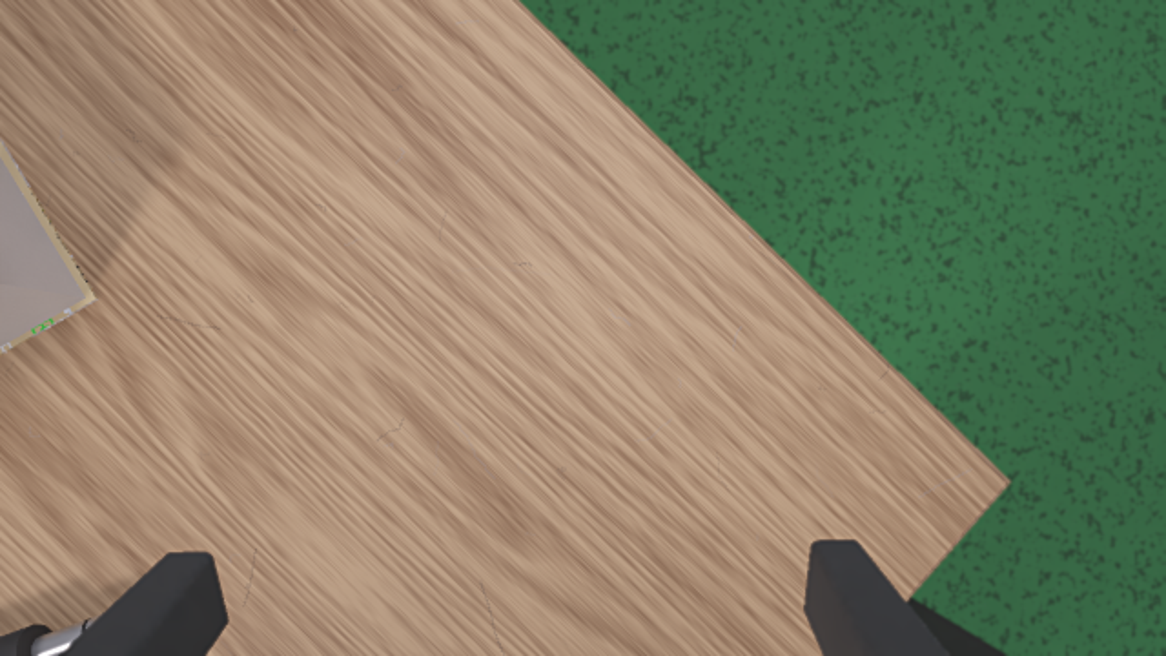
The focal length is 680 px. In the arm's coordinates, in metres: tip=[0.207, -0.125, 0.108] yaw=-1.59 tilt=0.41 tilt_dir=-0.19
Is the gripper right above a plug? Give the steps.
Plug: at (40, 640)
Going straight down, the gripper lands at: (527, 472)
Error right in the image ≈ -0.113 m
Error up in the image ≈ -0.033 m
Image right, in the arm's axes = (cos(yaw), sin(yaw)) = (cos(-1.59), sin(-1.59)) = (-0.019, -1.000)
Image up, in the arm's axes = (-sin(yaw), cos(yaw)) = (1.000, -0.019)
Move = error right · image right + error up · image up = -0.113 · (-0.019, -1.000) + (-0.033) · (1.000, -0.019) = (-0.031, 0.114) m
Goal = tip + move = (0.207, -0.125) + (-0.031, 0.114) = (0.176, -0.011) m
Distance to move = √((-0.031)² + 0.114²) = 0.118 m
Lined up (within 0.02 m)? 0.118 ≥ 0.02, so no
